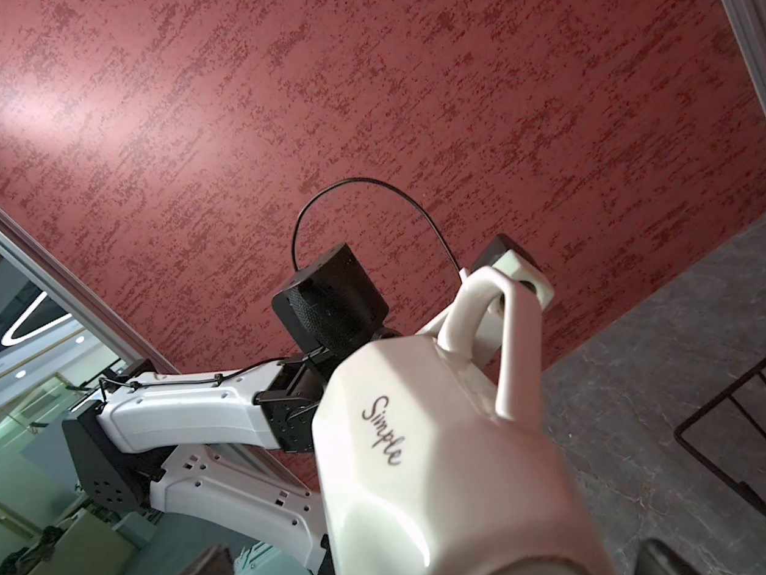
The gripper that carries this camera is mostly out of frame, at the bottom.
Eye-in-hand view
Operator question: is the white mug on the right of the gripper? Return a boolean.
true
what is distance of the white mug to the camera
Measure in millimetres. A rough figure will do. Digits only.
87
